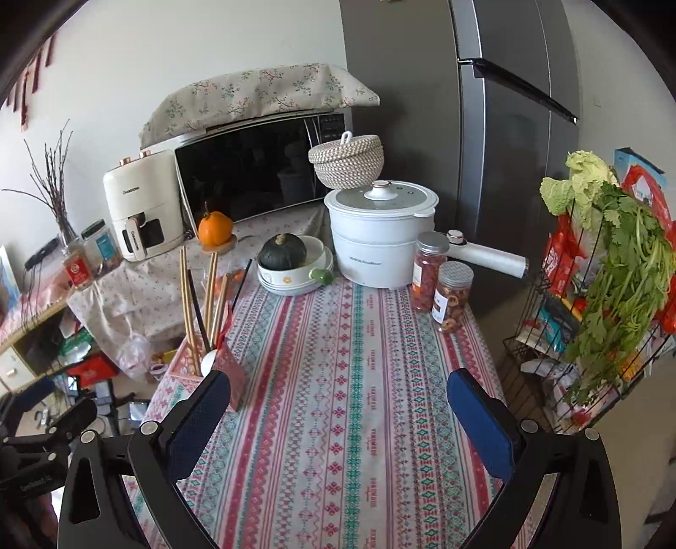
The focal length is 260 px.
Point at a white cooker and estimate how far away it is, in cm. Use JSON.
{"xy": [379, 221], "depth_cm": 43.5}
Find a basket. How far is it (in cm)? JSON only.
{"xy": [346, 162], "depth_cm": 48.2}
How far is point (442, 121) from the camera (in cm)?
50.1
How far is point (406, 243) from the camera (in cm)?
46.4
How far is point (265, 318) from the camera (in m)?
0.510
